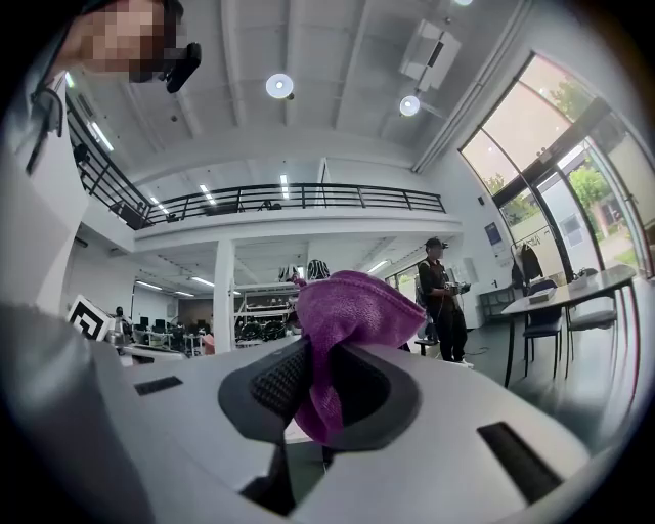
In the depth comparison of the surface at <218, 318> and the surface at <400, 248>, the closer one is the surface at <218, 318>.
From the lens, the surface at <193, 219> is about 2.23 m away.
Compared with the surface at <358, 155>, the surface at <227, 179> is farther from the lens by 1.23 m.
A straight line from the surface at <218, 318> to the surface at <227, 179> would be 5.38 m long.
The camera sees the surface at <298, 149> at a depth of 3.41 m.
